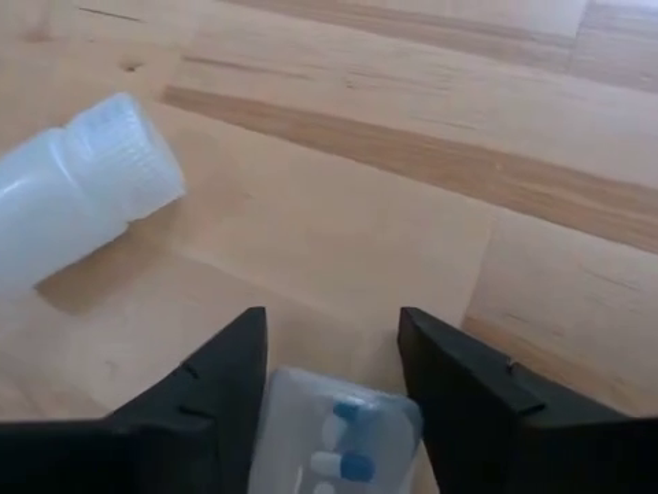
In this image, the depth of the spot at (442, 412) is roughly 8.2 centimeters.
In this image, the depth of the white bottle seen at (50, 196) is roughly 10.1 centimeters.
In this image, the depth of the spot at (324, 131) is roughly 13.5 centimeters.
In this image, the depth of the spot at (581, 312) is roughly 11.2 centimeters.
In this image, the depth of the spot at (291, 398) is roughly 9.2 centimeters.
